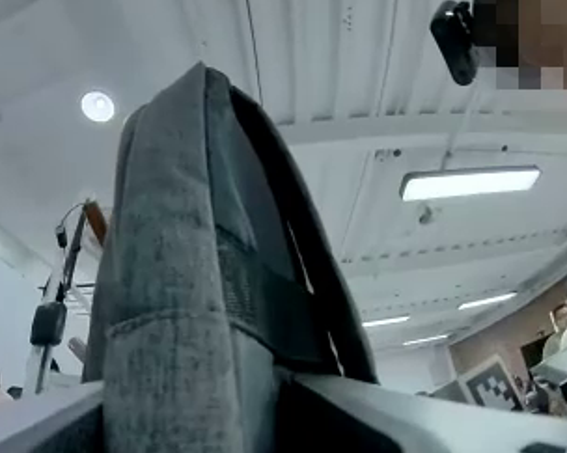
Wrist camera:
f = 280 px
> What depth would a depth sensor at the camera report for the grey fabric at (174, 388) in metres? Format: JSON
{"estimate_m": 0.07}
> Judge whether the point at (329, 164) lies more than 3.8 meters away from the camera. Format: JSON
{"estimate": false}
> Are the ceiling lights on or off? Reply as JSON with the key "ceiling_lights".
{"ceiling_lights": "on"}
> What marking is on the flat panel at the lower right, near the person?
It has a blocky black-and-white checkered pattern, like a printed square marker.
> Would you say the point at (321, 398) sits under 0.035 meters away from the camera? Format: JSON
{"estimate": false}
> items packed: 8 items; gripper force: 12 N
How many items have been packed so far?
8 items
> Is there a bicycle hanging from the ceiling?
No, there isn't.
